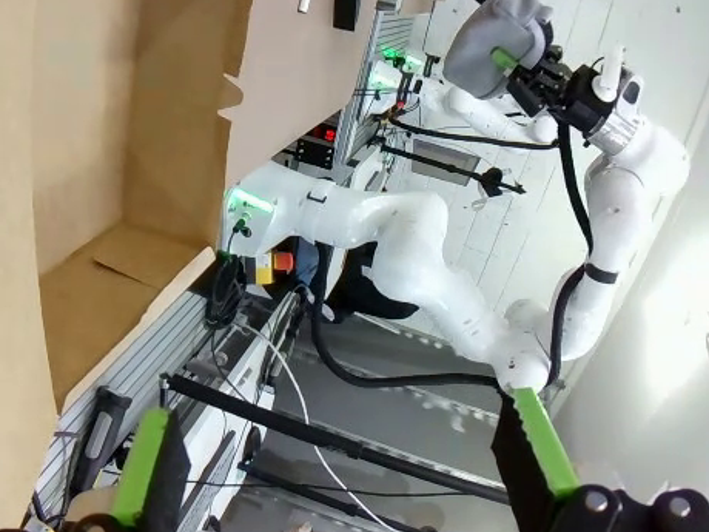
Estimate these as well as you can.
From the viewpoint of this photo, the surface at (661, 330) is 10 feet away.
The camera is separated from the surface at (205, 304) by 4 feet.
The surface at (165, 56) has a depth from the camera of 1 foot.
